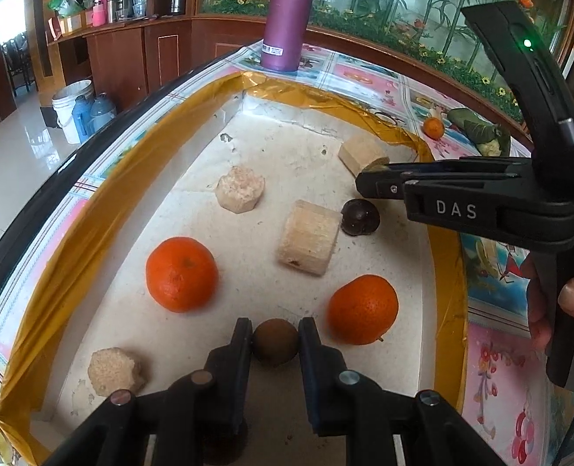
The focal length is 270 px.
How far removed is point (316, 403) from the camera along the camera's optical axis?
6.5cm

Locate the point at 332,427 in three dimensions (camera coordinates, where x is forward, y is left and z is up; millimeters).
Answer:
(59, -13, -53)

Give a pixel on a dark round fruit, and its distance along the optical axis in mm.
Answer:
(360, 217), 165 mm

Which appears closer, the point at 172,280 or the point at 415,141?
the point at 172,280

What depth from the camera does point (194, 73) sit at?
0.958ft

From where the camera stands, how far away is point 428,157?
203 mm

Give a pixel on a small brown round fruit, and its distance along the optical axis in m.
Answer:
(276,341), 0.104 m

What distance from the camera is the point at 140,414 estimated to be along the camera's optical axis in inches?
2.20

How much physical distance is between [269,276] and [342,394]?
0.279 ft

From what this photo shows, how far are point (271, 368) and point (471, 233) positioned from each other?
10.6cm

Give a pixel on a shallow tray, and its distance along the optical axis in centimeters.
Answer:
(446, 262), 14.4 centimeters

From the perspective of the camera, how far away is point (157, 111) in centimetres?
22.8

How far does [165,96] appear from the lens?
0.246m

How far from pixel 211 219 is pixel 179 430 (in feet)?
0.417

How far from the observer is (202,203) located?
166mm

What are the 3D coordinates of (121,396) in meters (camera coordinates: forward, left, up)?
(0.056, 0.048, -0.047)

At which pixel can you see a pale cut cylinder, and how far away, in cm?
[309, 238], 13.0 cm

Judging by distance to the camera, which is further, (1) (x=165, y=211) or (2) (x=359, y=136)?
(2) (x=359, y=136)

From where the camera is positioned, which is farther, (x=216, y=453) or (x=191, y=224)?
(x=191, y=224)

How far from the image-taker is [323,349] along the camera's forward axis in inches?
3.57

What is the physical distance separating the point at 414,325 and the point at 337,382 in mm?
94
